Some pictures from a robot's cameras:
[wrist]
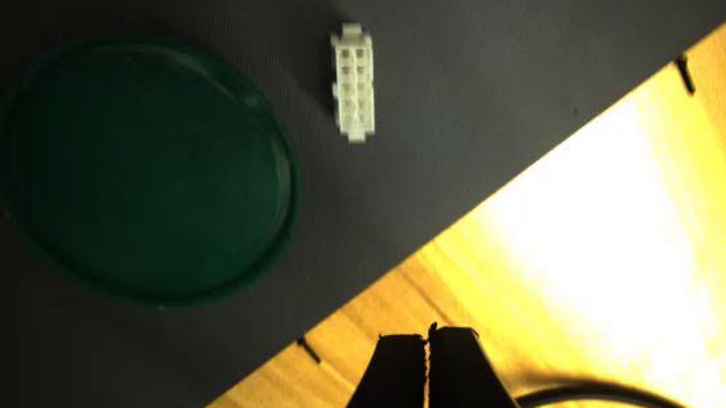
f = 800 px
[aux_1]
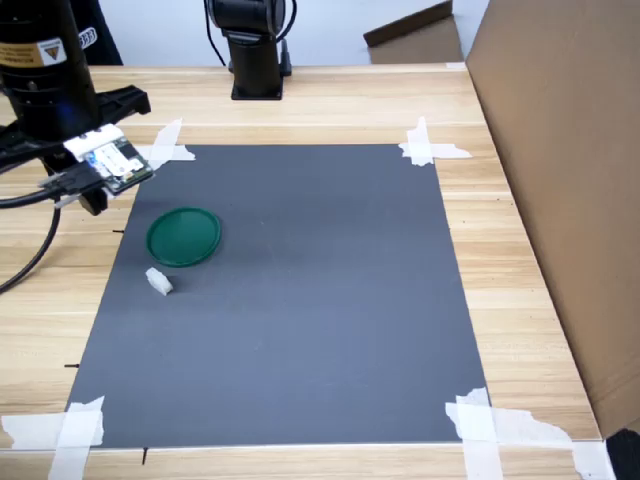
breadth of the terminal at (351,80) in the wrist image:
0.4 in
